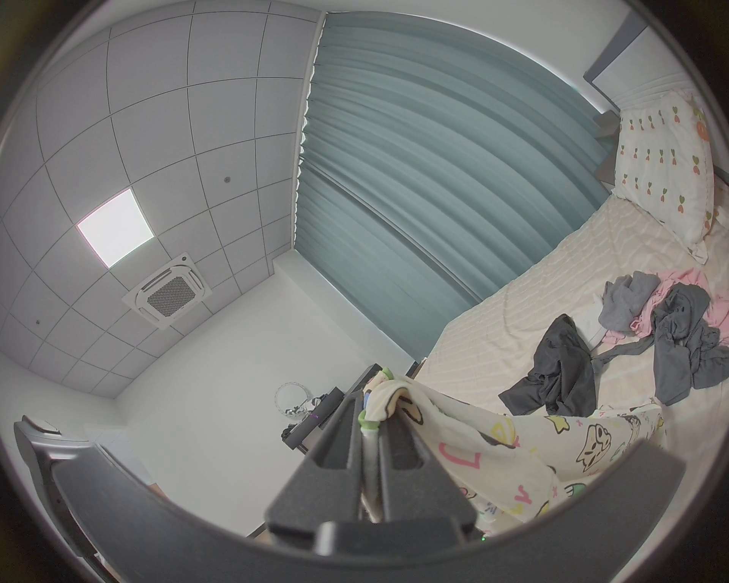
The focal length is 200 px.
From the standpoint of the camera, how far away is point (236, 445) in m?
2.00

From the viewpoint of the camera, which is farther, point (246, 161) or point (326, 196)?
point (326, 196)

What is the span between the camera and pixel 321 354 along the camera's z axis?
3.01 m

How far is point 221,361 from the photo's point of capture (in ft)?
8.21

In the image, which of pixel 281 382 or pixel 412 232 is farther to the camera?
pixel 281 382

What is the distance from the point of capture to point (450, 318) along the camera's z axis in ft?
6.71

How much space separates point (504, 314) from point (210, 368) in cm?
358.6

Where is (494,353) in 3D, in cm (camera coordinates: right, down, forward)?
(60.5, 28.5, 79.1)

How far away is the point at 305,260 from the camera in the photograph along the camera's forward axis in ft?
11.05

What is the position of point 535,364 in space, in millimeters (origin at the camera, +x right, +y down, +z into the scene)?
(488, 205, 429)

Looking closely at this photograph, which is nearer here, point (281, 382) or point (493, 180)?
point (493, 180)

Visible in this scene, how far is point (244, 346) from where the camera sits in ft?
8.95

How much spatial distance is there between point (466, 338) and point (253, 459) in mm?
3087

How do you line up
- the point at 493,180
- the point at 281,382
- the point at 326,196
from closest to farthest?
the point at 493,180 → the point at 326,196 → the point at 281,382

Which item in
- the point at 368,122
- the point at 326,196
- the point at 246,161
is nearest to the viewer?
the point at 368,122

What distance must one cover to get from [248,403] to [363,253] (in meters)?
2.65

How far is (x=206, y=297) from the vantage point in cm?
239.8

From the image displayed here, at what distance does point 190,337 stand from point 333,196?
309.7cm

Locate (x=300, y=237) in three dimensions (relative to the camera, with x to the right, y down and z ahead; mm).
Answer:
(-1059, -906, 3100)

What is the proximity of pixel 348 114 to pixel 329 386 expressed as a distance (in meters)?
3.37

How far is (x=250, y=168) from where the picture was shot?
5.616ft

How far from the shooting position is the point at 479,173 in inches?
43.82

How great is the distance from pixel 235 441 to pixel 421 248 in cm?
344.3
